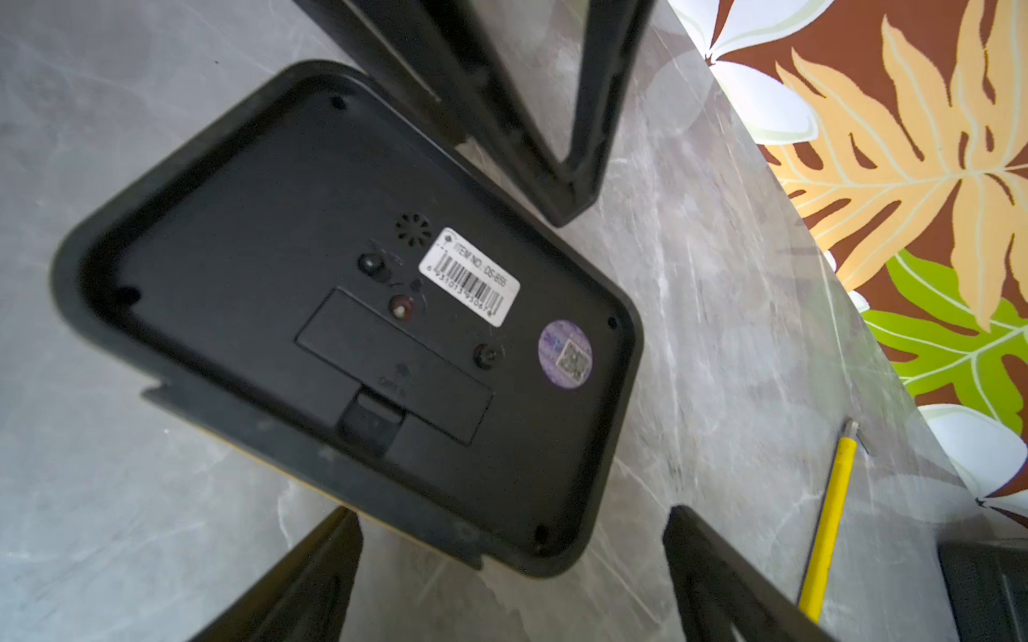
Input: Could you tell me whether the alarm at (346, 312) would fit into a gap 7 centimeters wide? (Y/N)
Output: N
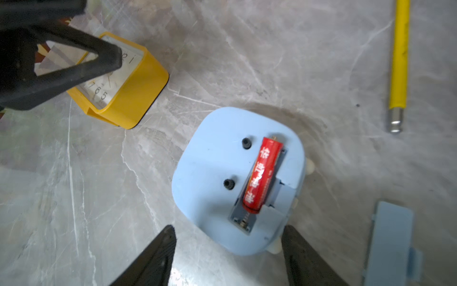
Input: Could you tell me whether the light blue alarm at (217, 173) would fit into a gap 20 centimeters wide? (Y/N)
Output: Y
